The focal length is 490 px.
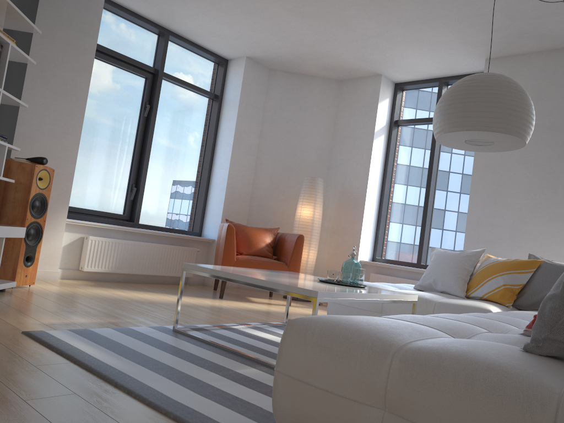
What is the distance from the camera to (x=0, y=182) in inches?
156

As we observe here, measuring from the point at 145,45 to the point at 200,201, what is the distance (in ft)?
6.59

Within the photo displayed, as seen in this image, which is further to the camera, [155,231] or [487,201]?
[155,231]

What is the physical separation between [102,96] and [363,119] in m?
3.20

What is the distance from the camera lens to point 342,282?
3108 mm

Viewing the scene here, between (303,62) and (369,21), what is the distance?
1.46 metres

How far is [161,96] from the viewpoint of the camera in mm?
5967

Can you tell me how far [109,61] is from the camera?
5.39 m

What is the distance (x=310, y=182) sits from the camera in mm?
6120

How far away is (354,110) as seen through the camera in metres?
6.48

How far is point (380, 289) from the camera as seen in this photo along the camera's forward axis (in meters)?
3.21

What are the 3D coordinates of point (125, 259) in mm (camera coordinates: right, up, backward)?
(-1688, -513, -5263)

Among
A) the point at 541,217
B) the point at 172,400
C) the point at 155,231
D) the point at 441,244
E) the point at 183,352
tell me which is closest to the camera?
the point at 172,400

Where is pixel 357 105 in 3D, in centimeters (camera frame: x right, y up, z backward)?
(100, 141, -647)

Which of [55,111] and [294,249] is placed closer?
[55,111]

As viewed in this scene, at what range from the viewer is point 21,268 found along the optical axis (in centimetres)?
391

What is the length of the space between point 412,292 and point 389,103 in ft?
11.2

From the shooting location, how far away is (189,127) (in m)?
6.30

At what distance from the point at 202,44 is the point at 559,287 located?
5560 millimetres

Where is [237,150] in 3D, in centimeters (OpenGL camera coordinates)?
(-57, 79, -632)

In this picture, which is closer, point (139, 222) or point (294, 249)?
point (294, 249)

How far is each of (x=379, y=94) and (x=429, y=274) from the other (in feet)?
9.47

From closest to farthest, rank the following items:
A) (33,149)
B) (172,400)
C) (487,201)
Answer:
(172,400), (33,149), (487,201)
